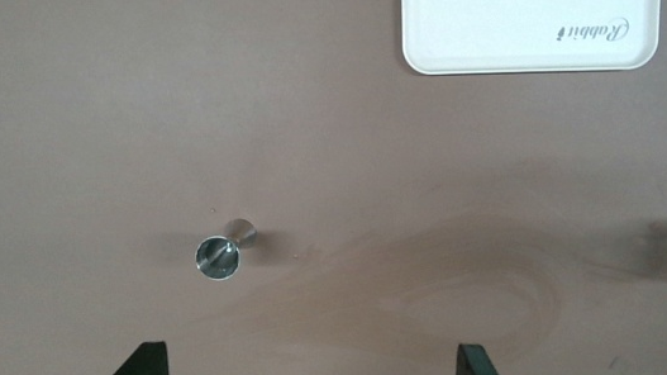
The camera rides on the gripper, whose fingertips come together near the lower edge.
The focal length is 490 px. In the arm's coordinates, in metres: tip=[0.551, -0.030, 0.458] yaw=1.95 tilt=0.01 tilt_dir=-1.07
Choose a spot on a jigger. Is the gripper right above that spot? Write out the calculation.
Jigger: at (219, 251)
Going straight down, the gripper lands at: (341, 204)
Offset right in the picture ≈ -0.128 m
Offset up in the picture ≈ -0.036 m
Picture right, in the arm's axes = (cos(yaw), sin(yaw)) = (cos(1.95), sin(1.95)) = (-0.370, 0.929)
Picture up, in the arm's axes = (-sin(yaw), cos(yaw)) = (-0.929, -0.370)
Move = offset right · picture right + offset up · picture up = -0.128 · (-0.370, 0.929) + (-0.036) · (-0.929, -0.370) = (0.081, -0.106) m
Goal = tip + move = (0.551, -0.030) + (0.081, -0.106) = (0.632, -0.136) m
Distance to move = √(0.081² + (-0.106)²) = 0.133 m
Lined up (within 0.02 m)? 0.133 ≥ 0.02, so no
